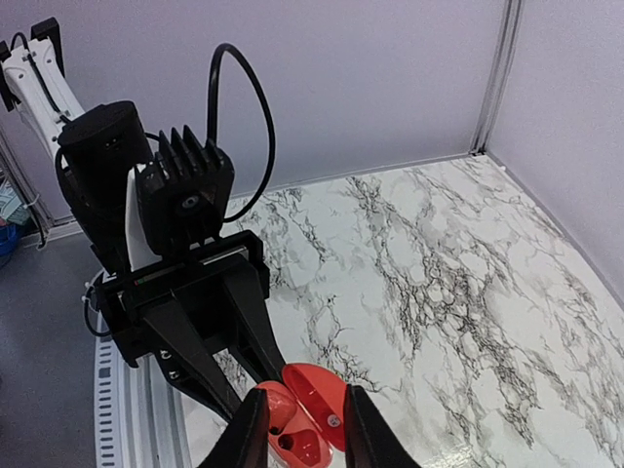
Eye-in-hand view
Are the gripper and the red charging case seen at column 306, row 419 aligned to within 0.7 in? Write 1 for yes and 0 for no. 0
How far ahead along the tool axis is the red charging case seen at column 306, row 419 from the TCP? 1.9 cm
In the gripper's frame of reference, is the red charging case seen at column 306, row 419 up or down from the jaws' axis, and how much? down by 4.0 cm
